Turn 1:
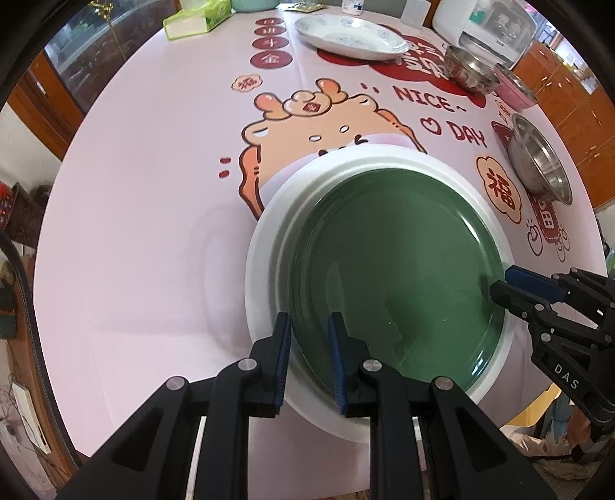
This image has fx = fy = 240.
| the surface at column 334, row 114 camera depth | 20.0 centimeters |
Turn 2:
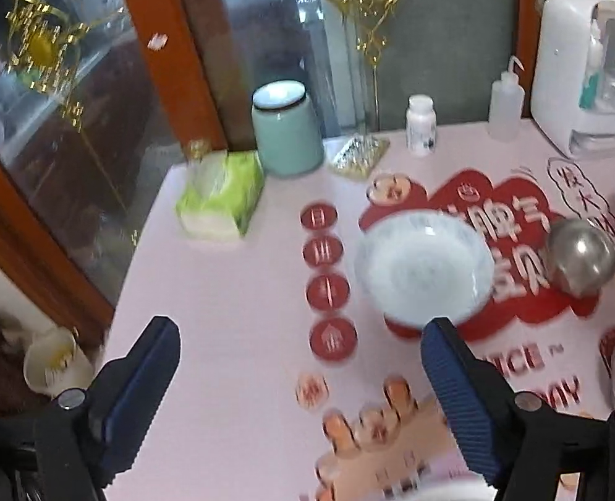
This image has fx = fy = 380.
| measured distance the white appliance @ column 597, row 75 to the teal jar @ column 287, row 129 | 55.4 centimeters |
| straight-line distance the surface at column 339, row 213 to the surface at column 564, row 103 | 44.2 centimeters |
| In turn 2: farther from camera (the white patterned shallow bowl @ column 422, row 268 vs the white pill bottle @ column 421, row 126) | the white pill bottle |
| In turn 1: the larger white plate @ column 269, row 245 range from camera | 14.2 centimeters |
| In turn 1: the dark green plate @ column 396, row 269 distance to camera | 14.6 centimeters |
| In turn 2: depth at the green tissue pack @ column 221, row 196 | 54.9 centimeters |
